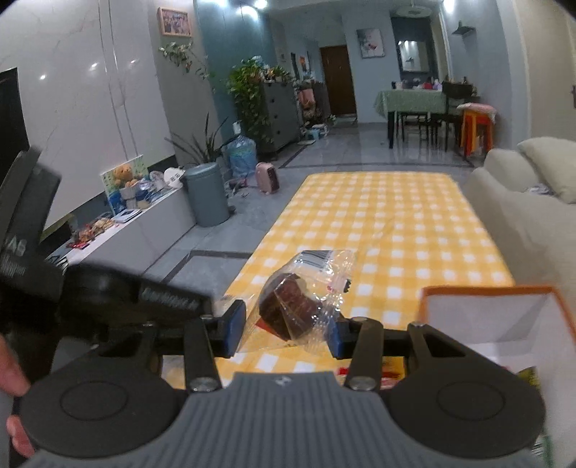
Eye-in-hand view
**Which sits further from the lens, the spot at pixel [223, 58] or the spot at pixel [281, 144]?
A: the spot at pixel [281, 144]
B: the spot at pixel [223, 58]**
A: the spot at pixel [281, 144]

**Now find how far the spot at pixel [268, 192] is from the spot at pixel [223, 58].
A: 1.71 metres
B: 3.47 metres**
A: 1.71 metres

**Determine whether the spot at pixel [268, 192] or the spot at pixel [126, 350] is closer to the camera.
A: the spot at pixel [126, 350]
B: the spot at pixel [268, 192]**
A: the spot at pixel [126, 350]

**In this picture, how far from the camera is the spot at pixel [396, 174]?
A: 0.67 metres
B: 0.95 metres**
B: 0.95 metres

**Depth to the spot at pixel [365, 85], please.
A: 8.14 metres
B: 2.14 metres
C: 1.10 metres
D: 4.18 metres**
D: 4.18 metres

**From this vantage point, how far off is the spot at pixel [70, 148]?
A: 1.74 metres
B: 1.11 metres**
B: 1.11 metres

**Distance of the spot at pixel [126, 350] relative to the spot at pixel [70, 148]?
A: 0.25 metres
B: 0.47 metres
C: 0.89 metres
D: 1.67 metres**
D: 1.67 metres

